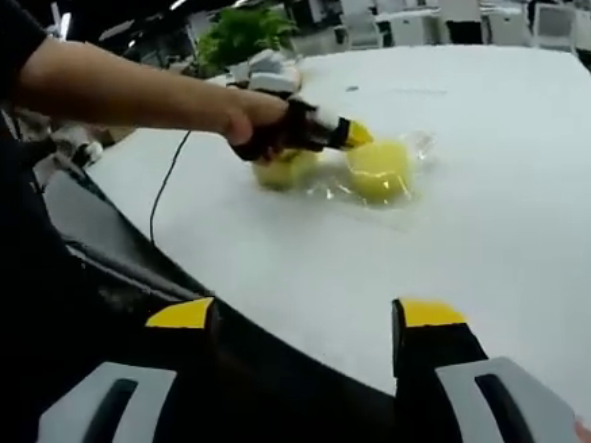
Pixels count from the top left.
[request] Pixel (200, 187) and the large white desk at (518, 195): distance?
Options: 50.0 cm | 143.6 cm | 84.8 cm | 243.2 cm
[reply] 50.0 cm
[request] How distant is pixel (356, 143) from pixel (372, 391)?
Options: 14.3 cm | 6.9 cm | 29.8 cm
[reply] 29.8 cm
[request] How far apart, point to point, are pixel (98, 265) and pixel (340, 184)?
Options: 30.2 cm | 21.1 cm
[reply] 30.2 cm
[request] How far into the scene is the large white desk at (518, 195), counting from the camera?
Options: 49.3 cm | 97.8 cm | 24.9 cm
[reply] 24.9 cm
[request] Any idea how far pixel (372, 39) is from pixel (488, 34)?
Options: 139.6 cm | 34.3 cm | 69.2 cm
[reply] 139.6 cm
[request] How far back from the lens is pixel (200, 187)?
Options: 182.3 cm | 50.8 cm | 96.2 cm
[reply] 50.8 cm
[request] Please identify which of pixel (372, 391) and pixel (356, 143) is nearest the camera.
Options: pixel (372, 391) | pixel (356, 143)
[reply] pixel (372, 391)
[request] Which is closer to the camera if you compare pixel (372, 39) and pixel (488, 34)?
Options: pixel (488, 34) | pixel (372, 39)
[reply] pixel (488, 34)
